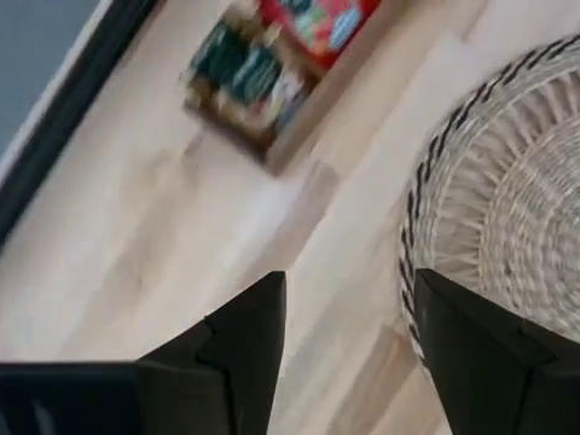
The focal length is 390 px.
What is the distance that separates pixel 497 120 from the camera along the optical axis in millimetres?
298

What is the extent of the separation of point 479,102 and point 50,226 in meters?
0.37

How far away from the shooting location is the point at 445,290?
0.09 meters

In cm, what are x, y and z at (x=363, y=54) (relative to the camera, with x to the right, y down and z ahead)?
(5.5, -12.3, 29.3)

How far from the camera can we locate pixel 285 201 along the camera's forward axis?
32.2 centimetres

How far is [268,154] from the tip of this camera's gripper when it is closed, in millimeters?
186

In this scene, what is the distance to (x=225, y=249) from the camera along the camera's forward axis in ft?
1.08

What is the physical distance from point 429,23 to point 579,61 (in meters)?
0.12

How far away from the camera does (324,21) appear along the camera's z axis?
0.27m

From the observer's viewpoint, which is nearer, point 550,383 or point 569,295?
point 550,383

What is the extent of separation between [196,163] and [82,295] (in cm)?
14.9

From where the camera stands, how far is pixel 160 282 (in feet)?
1.10

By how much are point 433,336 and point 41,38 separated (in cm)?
40.0

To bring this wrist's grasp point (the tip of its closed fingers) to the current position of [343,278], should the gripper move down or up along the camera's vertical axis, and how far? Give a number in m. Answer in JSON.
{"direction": "down", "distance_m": 0.029}

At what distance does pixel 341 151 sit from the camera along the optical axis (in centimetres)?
31.6

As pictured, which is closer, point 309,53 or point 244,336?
point 244,336

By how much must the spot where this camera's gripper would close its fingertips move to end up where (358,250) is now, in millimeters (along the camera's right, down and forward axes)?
(38, 7, 204)

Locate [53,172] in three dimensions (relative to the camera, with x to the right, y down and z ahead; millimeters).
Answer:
(-202, -39, 348)

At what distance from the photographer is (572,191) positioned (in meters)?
0.29

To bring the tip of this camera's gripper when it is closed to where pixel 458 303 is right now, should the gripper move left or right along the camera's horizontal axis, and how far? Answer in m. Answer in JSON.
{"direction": "right", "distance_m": 0.017}

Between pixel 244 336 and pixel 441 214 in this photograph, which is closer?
pixel 244 336

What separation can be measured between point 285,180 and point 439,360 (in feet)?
0.81

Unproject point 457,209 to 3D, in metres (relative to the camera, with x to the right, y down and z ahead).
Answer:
(0.133, -0.006, 0.301)

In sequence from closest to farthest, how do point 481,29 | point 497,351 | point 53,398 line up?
point 53,398 → point 497,351 → point 481,29

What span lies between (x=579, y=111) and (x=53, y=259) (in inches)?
17.60

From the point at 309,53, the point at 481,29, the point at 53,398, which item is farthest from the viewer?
the point at 481,29

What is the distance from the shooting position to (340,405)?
12.33 inches
